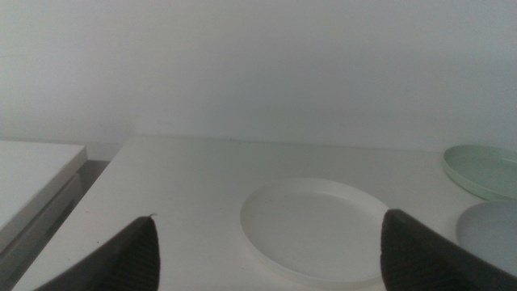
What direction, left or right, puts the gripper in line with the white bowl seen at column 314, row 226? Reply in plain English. I'm going with right.
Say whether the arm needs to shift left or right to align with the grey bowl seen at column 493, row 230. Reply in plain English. That's right.
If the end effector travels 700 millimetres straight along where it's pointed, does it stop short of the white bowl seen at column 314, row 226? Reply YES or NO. NO.
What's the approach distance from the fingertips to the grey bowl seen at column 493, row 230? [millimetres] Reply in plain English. Around 286 millimetres to go.
